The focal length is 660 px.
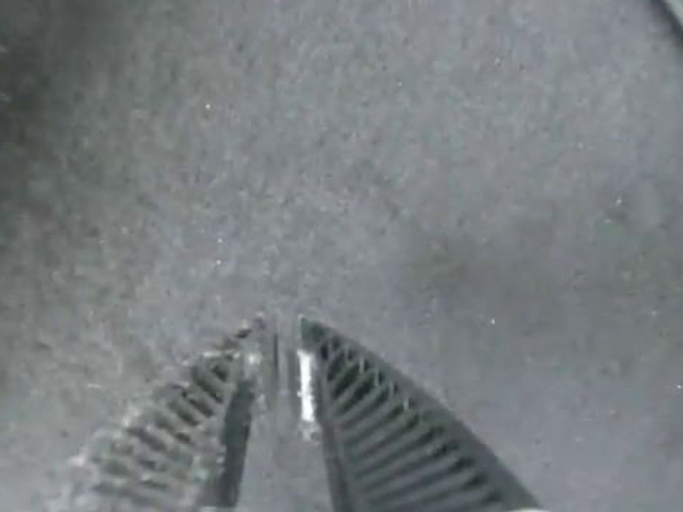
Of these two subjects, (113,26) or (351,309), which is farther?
(351,309)

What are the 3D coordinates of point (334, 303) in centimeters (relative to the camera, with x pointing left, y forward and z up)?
(0.2, 17.0, -1.2)

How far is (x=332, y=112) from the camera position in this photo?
15.6 centimetres

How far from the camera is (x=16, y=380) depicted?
0.568ft

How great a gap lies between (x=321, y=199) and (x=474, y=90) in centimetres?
4.5

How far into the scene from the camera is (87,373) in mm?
173

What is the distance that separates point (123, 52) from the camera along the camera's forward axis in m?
0.149

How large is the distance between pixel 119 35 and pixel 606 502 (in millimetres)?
179

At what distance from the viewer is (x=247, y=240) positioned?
16.4 cm

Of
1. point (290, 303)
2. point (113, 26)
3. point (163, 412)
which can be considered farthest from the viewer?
point (290, 303)

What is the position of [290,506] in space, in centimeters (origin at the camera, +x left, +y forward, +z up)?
(1.4, 18.8, -7.1)

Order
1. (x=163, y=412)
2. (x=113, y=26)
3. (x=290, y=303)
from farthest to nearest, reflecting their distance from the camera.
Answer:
(x=290, y=303) > (x=113, y=26) > (x=163, y=412)

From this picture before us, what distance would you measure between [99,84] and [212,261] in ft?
0.162

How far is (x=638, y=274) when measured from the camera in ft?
0.562

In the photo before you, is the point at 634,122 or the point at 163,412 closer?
the point at 163,412

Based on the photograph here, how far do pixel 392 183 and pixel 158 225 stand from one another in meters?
0.059

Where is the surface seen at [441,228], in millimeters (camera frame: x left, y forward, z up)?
(-25, 165, 7)

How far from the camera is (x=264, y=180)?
160 mm

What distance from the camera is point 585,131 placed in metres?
0.159

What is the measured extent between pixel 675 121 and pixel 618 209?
0.079 feet

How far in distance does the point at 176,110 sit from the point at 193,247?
3.4 centimetres

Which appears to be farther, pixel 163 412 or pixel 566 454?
pixel 566 454

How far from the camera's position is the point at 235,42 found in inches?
5.88
